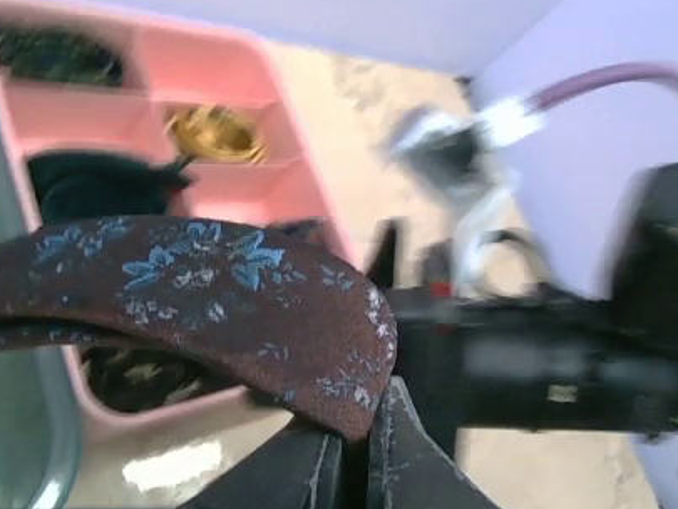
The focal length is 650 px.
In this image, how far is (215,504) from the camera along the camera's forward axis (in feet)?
0.25

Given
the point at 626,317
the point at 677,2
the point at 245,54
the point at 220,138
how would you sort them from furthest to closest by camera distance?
the point at 677,2
the point at 245,54
the point at 220,138
the point at 626,317

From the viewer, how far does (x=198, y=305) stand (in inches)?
4.22

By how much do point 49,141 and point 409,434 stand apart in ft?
1.54

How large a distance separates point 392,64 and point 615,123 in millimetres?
301

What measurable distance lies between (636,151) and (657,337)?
647mm

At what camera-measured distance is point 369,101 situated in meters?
0.79

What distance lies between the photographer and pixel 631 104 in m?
0.81

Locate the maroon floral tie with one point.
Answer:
(190, 278)

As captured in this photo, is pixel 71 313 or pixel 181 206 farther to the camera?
pixel 181 206

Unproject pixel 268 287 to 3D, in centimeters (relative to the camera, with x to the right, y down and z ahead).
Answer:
(-1.2, 0.6, 11.2)

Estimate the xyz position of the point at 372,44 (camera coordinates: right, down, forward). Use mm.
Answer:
(43, -259, 812)

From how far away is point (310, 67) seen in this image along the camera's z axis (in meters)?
0.76

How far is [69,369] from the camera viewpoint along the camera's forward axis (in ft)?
1.21

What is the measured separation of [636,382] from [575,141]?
68.4 centimetres

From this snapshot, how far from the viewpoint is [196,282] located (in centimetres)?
10.9

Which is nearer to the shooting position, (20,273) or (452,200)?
(20,273)

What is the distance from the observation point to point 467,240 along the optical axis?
0.814 ft
